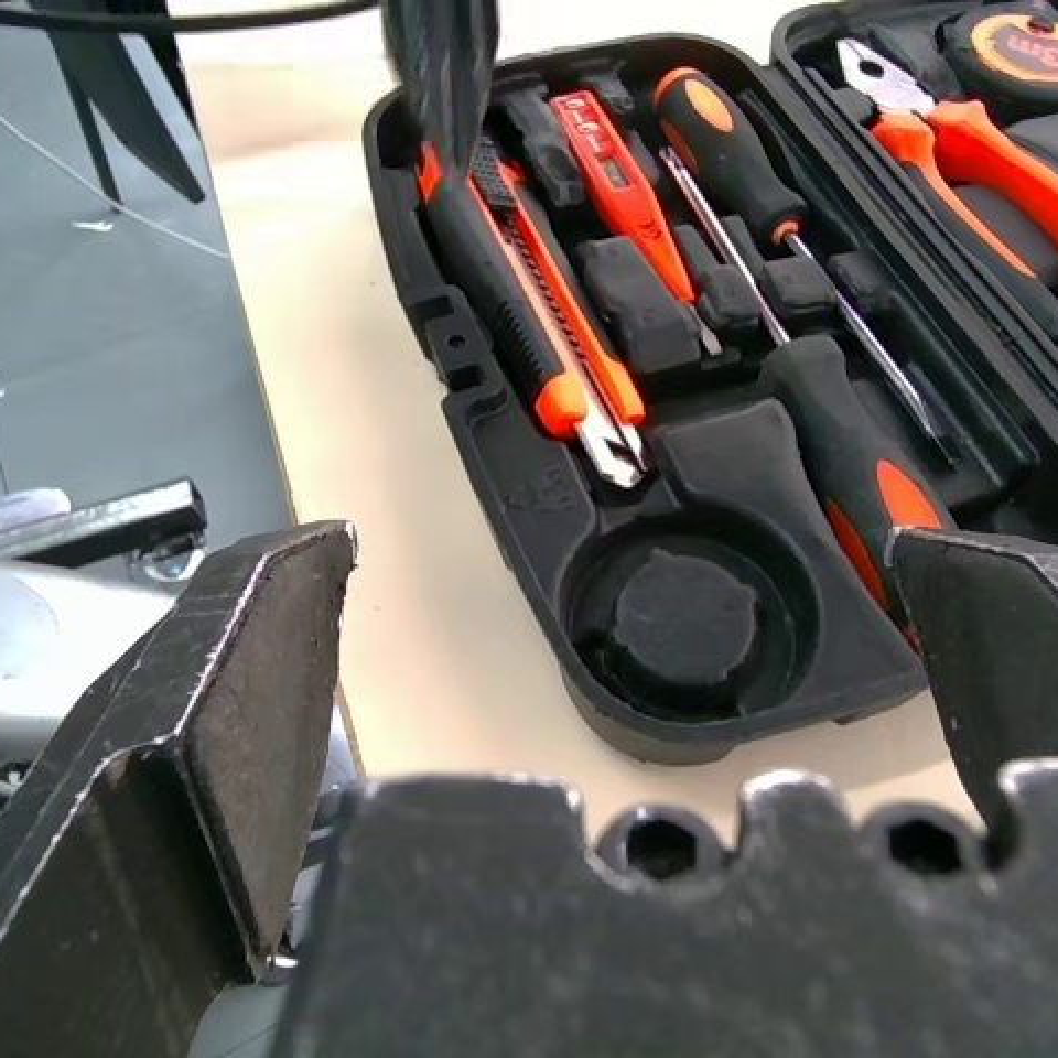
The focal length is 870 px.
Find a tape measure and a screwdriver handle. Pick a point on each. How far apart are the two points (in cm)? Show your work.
Tape measure: at (1019, 56), depth ~ 30.6 cm
Screwdriver handle: at (710, 131), depth ~ 28.5 cm
Gap in the image plane ~ 11.9 cm
Depth gap = 30.6 - 28.5 = 2.1 cm
Straight-line distance = sqrt(gap in the image plane**2 + depth gap**2) = sqrt(11.9**2 + 2.1**2) = 12.1 cm
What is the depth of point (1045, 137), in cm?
28.4
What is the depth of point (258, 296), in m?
0.278
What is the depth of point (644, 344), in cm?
24.0
